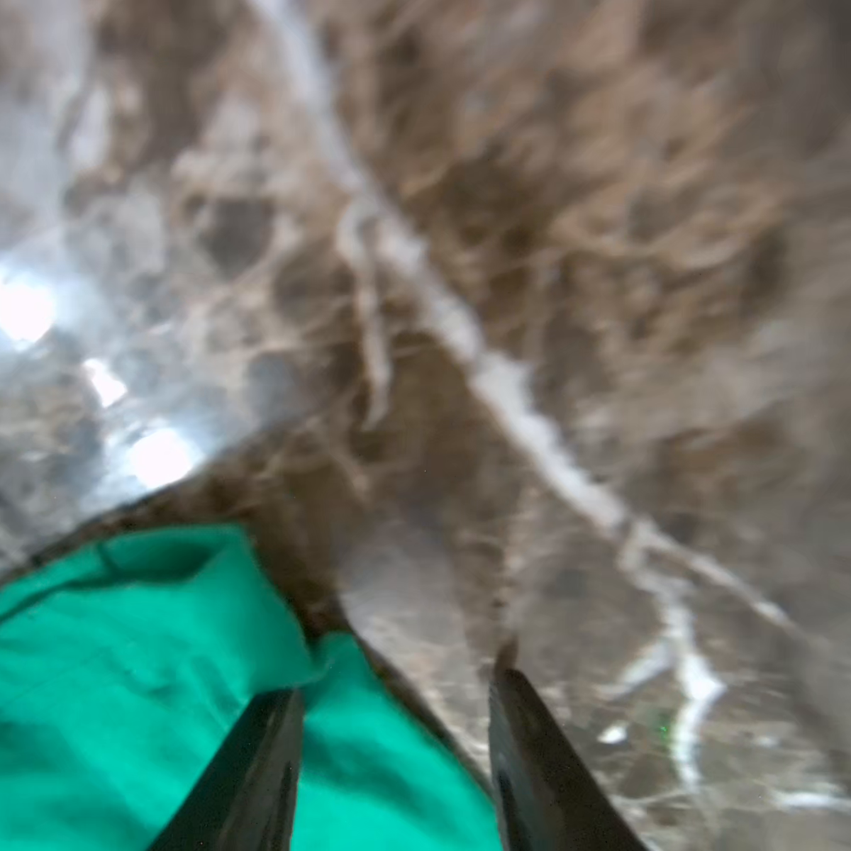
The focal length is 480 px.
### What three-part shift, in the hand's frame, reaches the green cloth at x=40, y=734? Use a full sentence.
To bring the fingertips to the green cloth, the gripper must move 2.8 inches to the left, 0.3 inches down and 0.1 inches back.

